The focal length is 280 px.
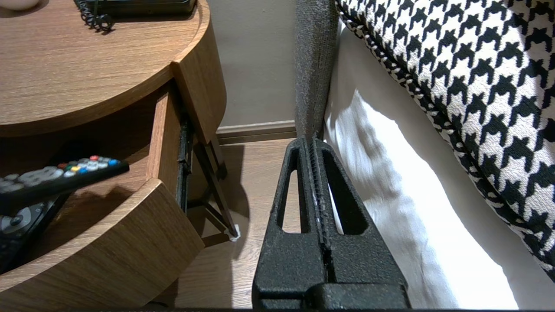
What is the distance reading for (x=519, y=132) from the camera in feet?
0.543

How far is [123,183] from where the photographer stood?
34.3 cm

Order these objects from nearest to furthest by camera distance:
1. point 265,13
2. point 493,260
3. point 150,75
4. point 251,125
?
point 493,260 < point 150,75 < point 265,13 < point 251,125

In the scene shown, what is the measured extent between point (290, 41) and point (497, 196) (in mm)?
680

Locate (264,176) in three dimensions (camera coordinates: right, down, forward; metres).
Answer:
(-0.052, 0.071, 1.003)

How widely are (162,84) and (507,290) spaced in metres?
0.397

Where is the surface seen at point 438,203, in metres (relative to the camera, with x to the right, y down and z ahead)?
(0.155, 0.045, 0.270)

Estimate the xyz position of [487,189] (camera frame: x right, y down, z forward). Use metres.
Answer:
(0.149, 0.023, 0.197)

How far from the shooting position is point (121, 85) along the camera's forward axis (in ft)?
1.061

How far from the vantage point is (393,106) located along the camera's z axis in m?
0.311

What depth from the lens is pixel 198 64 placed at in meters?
0.383

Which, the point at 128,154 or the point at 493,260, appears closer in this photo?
the point at 493,260

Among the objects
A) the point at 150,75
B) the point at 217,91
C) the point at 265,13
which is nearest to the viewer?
the point at 150,75

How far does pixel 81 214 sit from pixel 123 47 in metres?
0.226

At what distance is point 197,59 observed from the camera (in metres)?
0.377

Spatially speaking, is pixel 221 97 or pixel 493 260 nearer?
pixel 493 260

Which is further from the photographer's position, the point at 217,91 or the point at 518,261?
the point at 217,91

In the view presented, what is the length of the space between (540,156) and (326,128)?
1.143ft

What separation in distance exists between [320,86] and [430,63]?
0.750 feet

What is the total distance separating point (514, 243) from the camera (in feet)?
0.672

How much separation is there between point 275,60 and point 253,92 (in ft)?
0.446

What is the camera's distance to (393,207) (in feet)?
1.083

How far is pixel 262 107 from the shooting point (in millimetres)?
963
